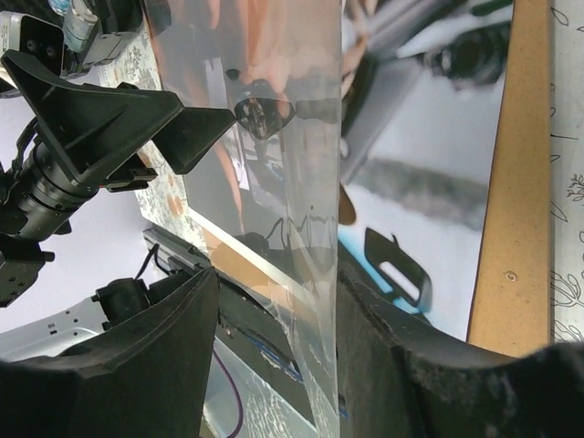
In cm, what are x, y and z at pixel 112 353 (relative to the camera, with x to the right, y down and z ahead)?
(-3.1, 2.3, 6.7)

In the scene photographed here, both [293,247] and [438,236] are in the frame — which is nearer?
[438,236]

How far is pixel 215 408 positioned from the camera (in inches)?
30.26

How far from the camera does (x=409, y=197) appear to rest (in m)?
0.208

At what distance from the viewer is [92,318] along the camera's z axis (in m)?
0.538

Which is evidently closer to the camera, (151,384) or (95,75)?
(151,384)

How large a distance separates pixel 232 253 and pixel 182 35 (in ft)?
0.760

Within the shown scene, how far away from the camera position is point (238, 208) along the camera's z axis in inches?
15.53

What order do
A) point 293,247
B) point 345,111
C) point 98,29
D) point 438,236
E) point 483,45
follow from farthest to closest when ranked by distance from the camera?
point 98,29 > point 293,247 > point 345,111 > point 438,236 > point 483,45

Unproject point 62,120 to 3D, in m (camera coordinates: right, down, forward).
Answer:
(-0.152, -0.065, 0.255)

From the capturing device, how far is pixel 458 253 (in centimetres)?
19.4

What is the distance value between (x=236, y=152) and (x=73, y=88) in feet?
0.474

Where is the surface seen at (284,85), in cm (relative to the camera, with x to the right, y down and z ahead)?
(-0.5, -8.9, 26.5)

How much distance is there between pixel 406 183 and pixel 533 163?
0.062m

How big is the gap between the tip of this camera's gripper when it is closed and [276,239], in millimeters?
199

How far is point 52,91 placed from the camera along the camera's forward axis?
0.249 m

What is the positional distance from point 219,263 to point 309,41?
32.9 centimetres

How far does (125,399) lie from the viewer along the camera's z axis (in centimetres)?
5.7

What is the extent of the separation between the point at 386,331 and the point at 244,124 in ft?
0.901

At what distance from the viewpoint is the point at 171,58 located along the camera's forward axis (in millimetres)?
418

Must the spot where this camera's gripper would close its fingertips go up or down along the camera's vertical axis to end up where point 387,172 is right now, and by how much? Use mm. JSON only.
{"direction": "up", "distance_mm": 45}

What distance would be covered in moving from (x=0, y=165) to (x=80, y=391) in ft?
1.068

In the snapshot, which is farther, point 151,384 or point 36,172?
point 36,172

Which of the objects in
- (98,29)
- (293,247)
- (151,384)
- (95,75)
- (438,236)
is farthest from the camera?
(95,75)

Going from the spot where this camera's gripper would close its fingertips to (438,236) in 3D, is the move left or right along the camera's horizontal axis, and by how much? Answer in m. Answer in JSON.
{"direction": "right", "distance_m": 0.080}

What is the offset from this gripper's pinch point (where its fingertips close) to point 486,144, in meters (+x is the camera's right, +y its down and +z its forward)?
(0.087, -0.051, 0.016)

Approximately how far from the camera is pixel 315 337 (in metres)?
0.335
